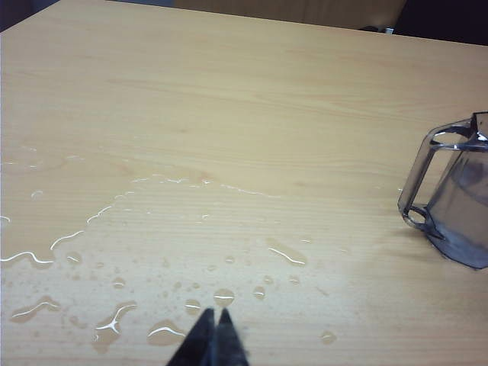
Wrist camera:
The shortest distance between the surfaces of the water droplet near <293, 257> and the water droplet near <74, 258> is 0.13 m.
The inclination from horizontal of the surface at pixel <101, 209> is 0 degrees.
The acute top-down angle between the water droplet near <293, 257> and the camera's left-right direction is 39 degrees.
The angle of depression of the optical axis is 38 degrees.
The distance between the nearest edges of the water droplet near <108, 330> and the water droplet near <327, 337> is 0.12 m.
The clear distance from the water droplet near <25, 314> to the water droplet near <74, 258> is 0.03 m.
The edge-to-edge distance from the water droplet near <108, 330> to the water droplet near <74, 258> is 0.05 m.
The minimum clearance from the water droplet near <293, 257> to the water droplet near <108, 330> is 0.10 m.
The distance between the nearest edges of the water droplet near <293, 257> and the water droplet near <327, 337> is 0.05 m.
